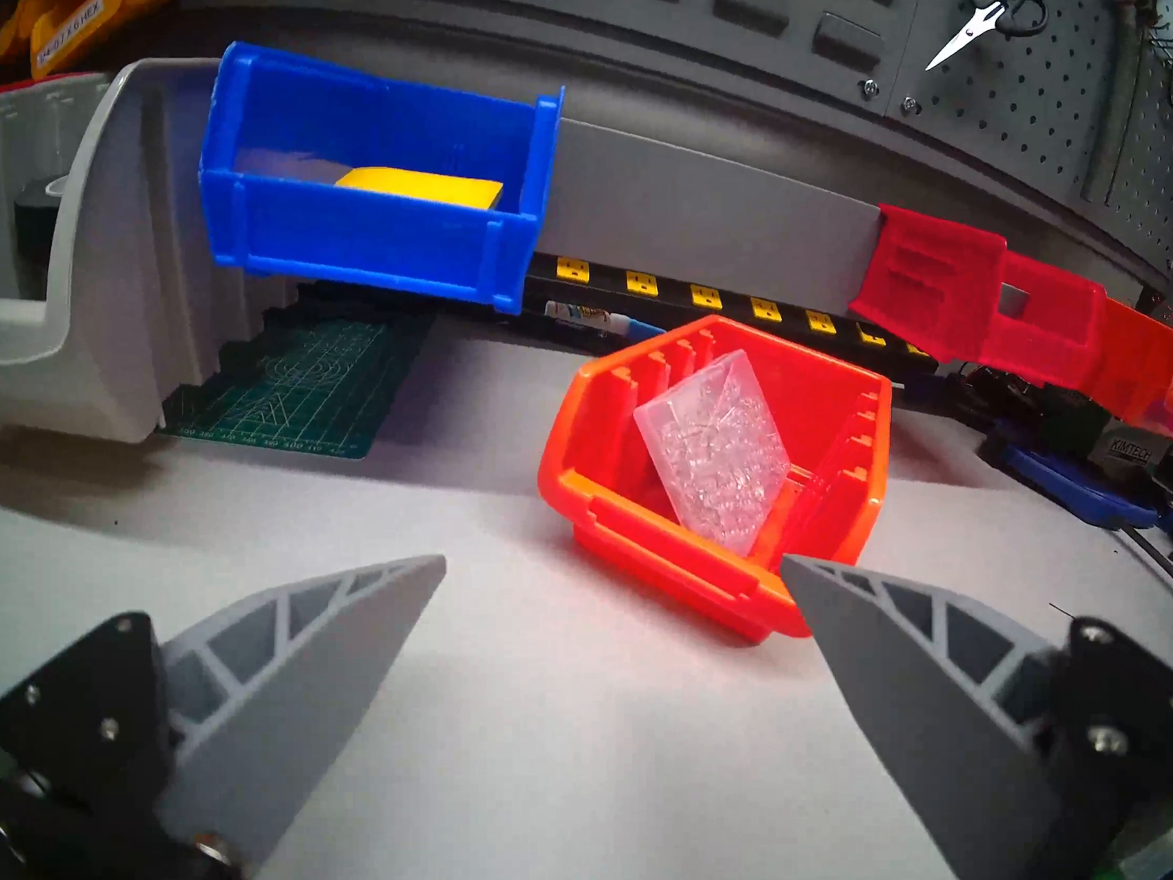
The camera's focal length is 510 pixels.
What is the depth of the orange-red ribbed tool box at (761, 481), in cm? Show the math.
Physical size ≈ 10.4 cm
Edge pixels: (567, 392), (869, 531)
Size in pixels = √((869 − 567)² + (531 − 392)²) = 332 px
Distance from the camera = focal length × physical size ÷ size in pixels = 510 × 10.4 ÷ 332 = 16.0 cm
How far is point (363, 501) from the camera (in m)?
0.20
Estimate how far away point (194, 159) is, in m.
0.15
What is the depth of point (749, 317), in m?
0.48
